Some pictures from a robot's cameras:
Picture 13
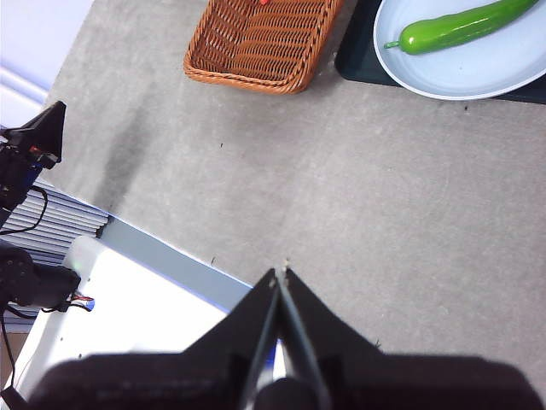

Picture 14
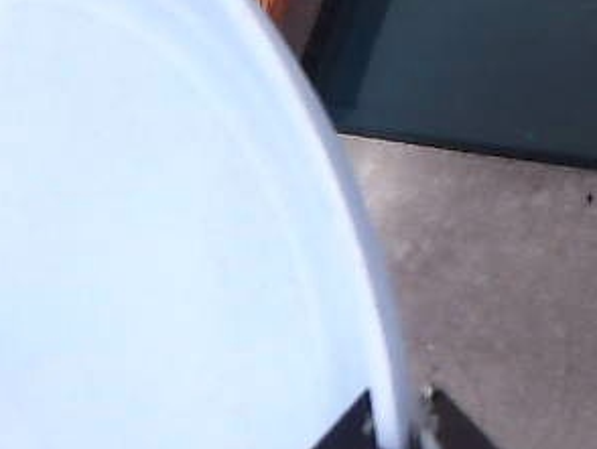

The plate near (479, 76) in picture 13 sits 382 mm from the camera.
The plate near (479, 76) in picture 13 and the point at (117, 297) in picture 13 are 514 mm apart.
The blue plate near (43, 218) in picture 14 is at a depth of 198 mm.
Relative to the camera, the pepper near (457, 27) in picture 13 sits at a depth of 377 mm.
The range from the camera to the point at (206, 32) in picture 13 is 515 mm.
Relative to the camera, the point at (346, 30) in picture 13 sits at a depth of 472 mm.
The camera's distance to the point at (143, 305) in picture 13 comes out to 507 mm.
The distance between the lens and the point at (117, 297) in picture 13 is 532 mm.
